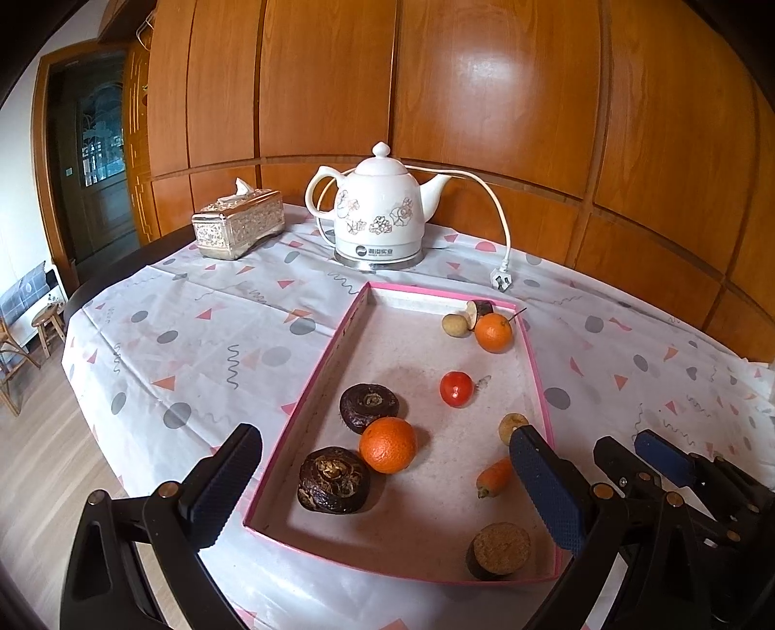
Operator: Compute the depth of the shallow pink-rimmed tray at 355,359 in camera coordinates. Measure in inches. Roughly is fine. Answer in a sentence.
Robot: The shallow pink-rimmed tray at 355,359 has a depth from the camera of 11 in.
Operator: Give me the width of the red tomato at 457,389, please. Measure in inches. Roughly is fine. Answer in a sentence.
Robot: The span of the red tomato at 457,389 from edge to edge is 1 in.
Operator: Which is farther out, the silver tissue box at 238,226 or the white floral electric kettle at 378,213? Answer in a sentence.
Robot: Of the silver tissue box at 238,226 and the white floral electric kettle at 378,213, the more distant from the viewpoint is the silver tissue box.
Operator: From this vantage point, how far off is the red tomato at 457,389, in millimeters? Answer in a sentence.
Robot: Seen from the camera, the red tomato at 457,389 lies at a depth of 234 mm.
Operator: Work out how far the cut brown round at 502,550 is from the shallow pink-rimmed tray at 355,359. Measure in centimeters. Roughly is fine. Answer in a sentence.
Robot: Measured in 3D, the distance from the cut brown round at 502,550 to the shallow pink-rimmed tray at 355,359 is 21 cm.
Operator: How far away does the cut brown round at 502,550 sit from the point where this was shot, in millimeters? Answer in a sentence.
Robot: Seen from the camera, the cut brown round at 502,550 lies at a depth of 125 mm.
